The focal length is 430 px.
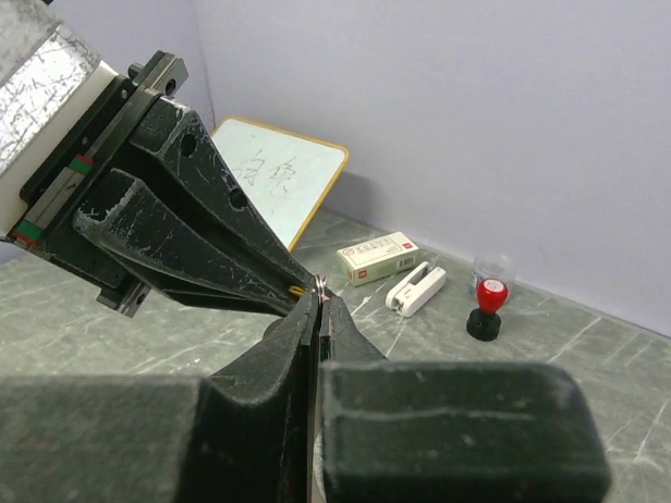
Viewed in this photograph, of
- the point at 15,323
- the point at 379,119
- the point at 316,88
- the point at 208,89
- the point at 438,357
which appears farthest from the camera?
the point at 208,89

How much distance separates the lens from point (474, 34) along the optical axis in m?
0.542

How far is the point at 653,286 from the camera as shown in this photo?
55.1 centimetres

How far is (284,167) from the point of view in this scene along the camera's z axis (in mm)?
722

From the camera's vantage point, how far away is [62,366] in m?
0.505

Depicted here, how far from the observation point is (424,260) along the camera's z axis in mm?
687

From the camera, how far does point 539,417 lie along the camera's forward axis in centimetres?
3.2

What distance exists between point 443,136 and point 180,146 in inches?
21.87

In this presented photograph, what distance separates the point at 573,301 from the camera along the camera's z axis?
24.73 inches

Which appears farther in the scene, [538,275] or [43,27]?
[538,275]

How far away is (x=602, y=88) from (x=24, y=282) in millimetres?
819

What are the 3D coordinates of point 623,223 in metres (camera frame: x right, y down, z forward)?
(0.369, -0.036, 0.540)

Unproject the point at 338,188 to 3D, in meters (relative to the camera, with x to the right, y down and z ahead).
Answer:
(0.005, -0.118, 0.812)

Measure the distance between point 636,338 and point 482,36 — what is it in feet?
1.430

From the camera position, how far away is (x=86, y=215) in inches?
4.90

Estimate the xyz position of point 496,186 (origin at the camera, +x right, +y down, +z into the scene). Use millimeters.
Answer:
(235, -95, 622)

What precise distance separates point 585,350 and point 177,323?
1.712ft

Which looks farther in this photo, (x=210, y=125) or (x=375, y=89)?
(x=210, y=125)

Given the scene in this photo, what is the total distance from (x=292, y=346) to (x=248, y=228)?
0.284ft

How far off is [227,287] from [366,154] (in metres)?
0.600

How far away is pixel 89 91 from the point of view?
5.19 inches

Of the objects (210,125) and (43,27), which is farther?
(210,125)

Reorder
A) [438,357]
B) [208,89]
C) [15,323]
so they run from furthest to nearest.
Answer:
[208,89] → [15,323] → [438,357]
